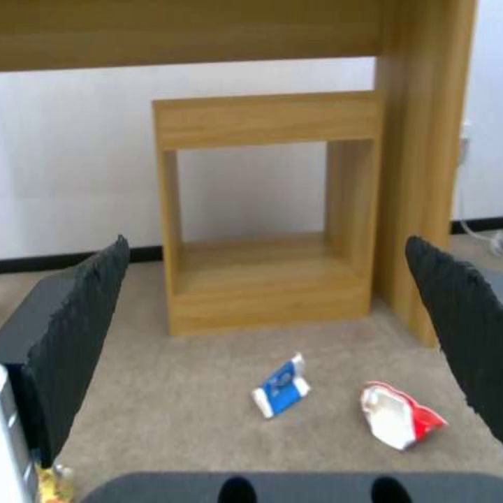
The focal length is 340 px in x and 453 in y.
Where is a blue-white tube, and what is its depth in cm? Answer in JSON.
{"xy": [282, 386], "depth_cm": 71.2}
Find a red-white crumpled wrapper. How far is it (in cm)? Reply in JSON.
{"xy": [398, 416], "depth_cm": 61.9}
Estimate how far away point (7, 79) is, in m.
1.177
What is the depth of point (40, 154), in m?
1.250
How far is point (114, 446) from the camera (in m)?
0.649
